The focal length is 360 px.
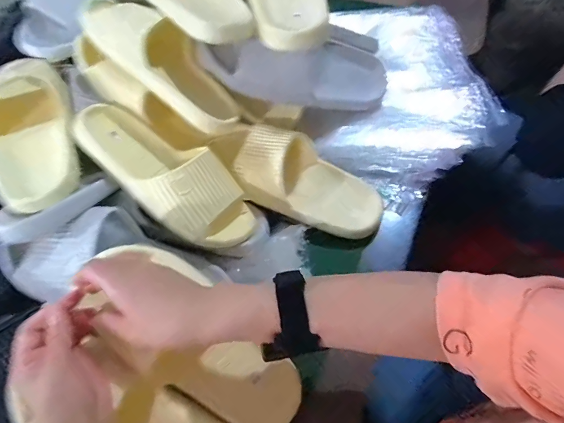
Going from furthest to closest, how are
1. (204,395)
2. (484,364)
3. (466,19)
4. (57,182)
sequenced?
(466,19) → (57,182) → (204,395) → (484,364)

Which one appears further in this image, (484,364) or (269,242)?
(269,242)

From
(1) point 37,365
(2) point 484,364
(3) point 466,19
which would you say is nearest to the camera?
(2) point 484,364

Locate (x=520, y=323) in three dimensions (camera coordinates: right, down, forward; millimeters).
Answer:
(147, 69, 220)

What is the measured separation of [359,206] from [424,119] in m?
0.171

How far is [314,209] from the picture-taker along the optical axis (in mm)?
477

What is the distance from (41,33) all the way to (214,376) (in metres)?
0.506

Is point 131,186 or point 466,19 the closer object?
point 131,186

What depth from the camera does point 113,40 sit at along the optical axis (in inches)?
16.66

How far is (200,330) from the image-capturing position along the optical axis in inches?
11.87

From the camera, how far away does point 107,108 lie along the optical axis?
1.491ft

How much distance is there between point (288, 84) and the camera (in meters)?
0.499

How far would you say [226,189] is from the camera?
18.40 inches

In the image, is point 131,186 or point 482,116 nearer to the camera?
point 131,186

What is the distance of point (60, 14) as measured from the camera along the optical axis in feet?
1.598

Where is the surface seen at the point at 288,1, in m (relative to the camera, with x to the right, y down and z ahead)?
(0.007, -0.251, 0.427)

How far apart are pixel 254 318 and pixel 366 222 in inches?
10.17

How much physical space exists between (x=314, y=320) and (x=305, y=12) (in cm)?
34.9

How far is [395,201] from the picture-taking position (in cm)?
50.2

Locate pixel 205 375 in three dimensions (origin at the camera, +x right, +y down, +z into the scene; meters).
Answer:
(-0.079, 0.169, 0.369)

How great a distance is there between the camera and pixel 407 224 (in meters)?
0.499

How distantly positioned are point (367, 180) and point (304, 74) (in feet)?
0.564

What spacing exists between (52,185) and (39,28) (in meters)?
0.253
